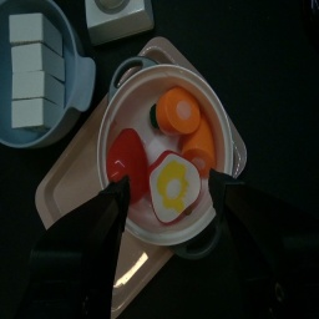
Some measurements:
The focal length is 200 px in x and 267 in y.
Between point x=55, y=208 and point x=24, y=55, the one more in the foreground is point x=24, y=55.
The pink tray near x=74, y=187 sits 31.4 cm from the camera.
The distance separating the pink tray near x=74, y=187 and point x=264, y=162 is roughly 29.2 cm.
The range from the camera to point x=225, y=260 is 27.9 cm.
